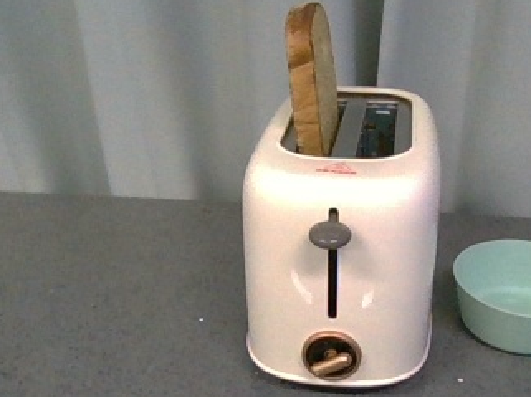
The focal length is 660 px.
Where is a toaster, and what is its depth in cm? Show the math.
Pixel: (339, 227)
Opposite edges: (243, 238), (435, 238)
Size in the image = 435 - 243 = 192 px
Real size: about 11.9 cm
Depth = focal length * real size / size in the image = 660 * 11.9 / 192 = 40.9 cm
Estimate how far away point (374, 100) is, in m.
0.54
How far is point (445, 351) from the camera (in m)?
0.51
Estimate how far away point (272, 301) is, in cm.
42.4
